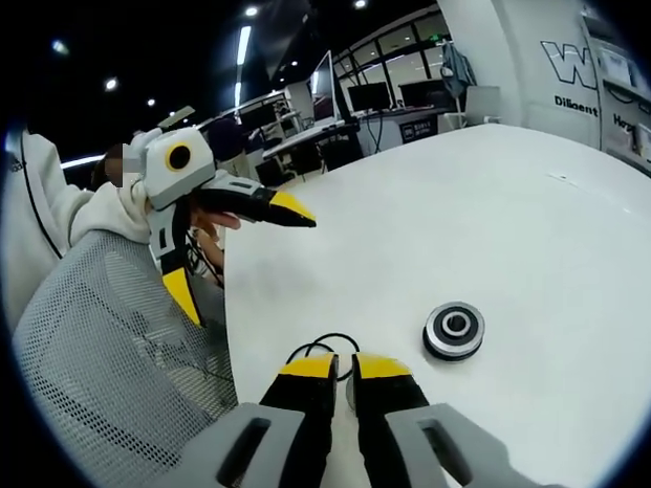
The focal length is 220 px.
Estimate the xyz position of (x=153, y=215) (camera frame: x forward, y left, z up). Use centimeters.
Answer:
(17.2, 17.3, 3.0)

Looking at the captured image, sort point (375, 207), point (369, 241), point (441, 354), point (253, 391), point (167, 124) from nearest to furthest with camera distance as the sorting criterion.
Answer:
1. point (441, 354)
2. point (253, 391)
3. point (369, 241)
4. point (375, 207)
5. point (167, 124)

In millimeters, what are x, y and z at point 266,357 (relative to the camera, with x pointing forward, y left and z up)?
(170, 52, -98)

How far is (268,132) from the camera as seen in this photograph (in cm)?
337.5

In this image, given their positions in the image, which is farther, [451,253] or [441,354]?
[451,253]

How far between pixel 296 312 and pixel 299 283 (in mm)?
41

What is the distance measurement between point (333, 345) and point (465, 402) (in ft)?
0.358

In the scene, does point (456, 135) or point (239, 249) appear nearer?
point (239, 249)

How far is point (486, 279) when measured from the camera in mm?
156

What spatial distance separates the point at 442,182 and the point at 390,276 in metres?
0.232

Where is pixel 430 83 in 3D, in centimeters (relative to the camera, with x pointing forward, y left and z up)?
(225.6, -143.4, 229.4)

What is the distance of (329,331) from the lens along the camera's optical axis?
174 millimetres

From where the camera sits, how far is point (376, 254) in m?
0.236

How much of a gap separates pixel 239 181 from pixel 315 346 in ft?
0.575

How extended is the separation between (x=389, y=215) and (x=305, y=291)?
0.157 metres

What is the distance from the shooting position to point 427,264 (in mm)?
198

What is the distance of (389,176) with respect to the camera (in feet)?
1.386

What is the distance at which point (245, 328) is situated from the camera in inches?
8.17

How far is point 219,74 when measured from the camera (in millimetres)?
2915

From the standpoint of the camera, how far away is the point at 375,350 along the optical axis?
0.480 feet

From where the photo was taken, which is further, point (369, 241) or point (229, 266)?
point (229, 266)

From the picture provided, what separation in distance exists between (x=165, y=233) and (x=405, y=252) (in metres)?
0.237

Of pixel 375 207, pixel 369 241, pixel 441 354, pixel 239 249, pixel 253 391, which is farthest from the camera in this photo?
pixel 239 249
